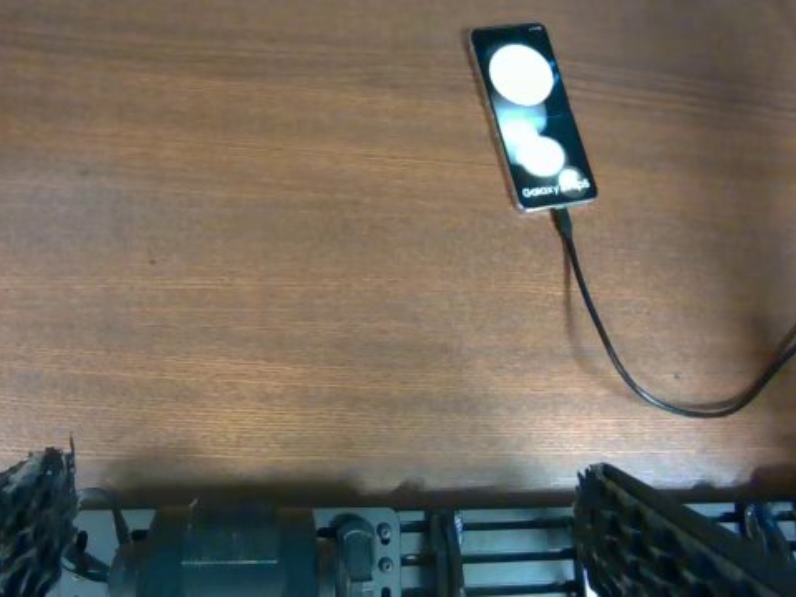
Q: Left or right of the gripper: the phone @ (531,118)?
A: Right.
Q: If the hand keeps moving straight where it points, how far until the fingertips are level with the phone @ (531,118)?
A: Close to 39.2 cm.
